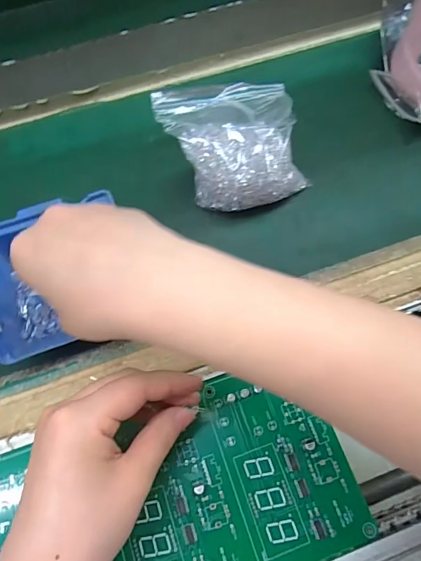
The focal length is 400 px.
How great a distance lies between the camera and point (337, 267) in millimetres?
309

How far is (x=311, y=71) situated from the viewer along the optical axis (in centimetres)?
38.3

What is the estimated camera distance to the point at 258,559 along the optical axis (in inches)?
9.73

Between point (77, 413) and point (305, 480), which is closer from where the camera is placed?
point (77, 413)

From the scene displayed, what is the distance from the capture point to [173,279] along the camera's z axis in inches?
6.74

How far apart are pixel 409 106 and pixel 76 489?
1.253 feet

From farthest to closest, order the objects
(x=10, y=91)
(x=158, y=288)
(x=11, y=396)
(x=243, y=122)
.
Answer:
(x=10, y=91)
(x=243, y=122)
(x=11, y=396)
(x=158, y=288)

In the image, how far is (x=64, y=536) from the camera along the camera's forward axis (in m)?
0.18

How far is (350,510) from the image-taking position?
10.14 inches

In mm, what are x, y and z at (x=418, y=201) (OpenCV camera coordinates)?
(170, -65, 331)

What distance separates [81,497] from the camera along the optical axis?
0.604 feet

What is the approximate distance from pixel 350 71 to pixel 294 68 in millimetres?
51

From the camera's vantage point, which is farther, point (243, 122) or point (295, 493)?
point (243, 122)

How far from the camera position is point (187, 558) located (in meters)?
0.25

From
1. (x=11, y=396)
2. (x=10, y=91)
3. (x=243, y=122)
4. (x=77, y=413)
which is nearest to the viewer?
(x=77, y=413)

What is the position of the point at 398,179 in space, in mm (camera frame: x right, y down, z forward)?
(157, -84, 338)

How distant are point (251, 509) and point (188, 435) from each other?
0.198 ft

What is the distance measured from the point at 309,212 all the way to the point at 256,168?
0.217 ft

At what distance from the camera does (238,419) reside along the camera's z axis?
278mm

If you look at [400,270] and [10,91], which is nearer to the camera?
[400,270]

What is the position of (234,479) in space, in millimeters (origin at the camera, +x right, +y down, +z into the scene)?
(16, 130, 264)

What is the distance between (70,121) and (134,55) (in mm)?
84

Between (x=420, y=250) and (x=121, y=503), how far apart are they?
27.0cm
